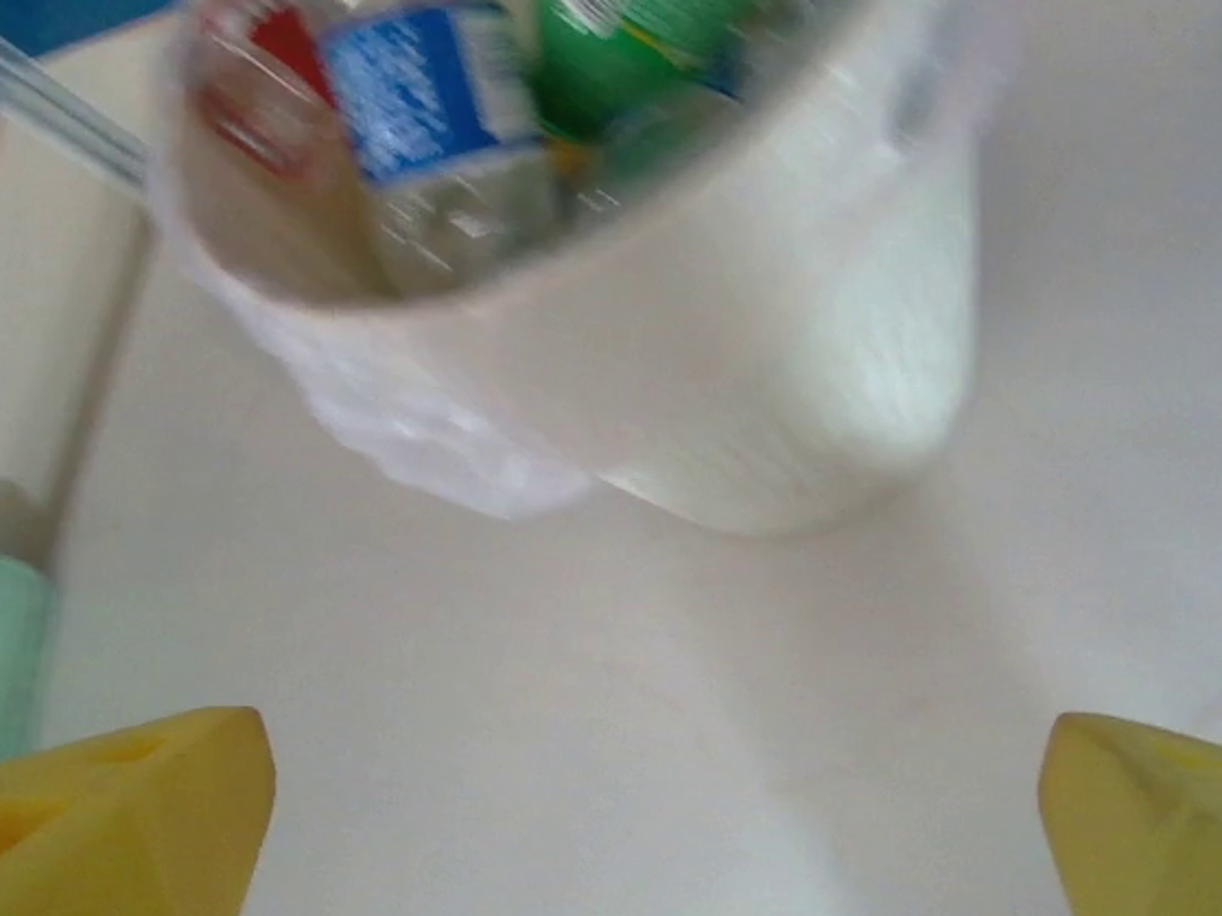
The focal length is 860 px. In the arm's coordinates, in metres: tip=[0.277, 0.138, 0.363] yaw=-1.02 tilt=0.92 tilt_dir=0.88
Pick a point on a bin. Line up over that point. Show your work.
Bin: pixel (803, 337)
Spot straight below the gripper: (953, 786)
Gap right in the image ≈ -0.008 m
Gap up in the image ≈ 0.120 m
Image right, in the arm's axes = (cos(yaw), sin(yaw)) = (cos(-1.02), sin(-1.02)) = (0.523, -0.852)
Image up, in the arm's axes = (-sin(yaw), cos(yaw)) = (0.852, 0.523)
Move = gap right · image right + gap up · image up = -0.008 · (0.523, -0.852) + 0.120 · (0.852, 0.523) = (0.098, 0.070) m
New position = tip + move = (0.277, 0.138) + (0.098, 0.070) = (0.375, 0.208) m
Distance to move = √(0.098² + 0.070²) = 0.120 m
Lined up to begin with (within 0.02 m)? 0.120 ≥ 0.02, so no
